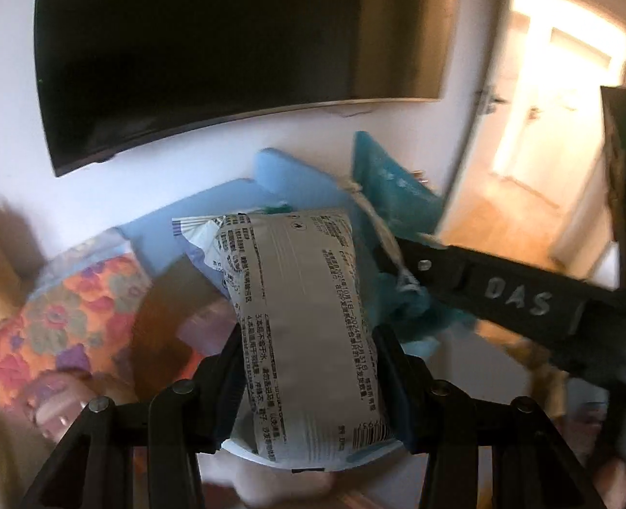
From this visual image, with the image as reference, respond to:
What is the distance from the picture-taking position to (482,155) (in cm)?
160.4

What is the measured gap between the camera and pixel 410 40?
1.734 ft

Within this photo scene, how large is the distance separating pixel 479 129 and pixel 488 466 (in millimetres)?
1580

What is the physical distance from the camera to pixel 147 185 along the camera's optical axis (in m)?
0.415

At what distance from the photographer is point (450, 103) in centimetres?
107.2

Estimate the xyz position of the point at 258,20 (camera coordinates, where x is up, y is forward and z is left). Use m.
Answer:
(0.302, 0.293, 0.069)

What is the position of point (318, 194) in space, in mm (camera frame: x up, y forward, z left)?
(90, 443, -8)

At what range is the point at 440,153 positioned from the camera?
1.299 meters

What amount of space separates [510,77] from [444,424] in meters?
1.973

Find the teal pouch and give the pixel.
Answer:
[386,187]

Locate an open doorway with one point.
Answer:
(556, 124)

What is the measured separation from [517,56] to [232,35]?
1.849m

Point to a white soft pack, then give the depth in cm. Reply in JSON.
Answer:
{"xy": [309, 318], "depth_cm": 9.0}

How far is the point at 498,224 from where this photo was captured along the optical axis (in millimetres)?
2161

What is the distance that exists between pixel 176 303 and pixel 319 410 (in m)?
0.210

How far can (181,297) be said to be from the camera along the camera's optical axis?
252 mm

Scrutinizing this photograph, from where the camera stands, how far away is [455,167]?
1612 mm

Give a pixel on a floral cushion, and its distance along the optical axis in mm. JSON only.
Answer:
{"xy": [71, 318], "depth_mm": 265}

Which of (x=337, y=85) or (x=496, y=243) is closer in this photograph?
(x=337, y=85)

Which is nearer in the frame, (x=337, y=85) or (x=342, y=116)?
(x=337, y=85)

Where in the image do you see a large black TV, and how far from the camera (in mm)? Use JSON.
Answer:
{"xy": [226, 41], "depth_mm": 285}

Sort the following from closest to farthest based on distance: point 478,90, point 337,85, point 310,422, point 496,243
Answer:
1. point 310,422
2. point 337,85
3. point 478,90
4. point 496,243
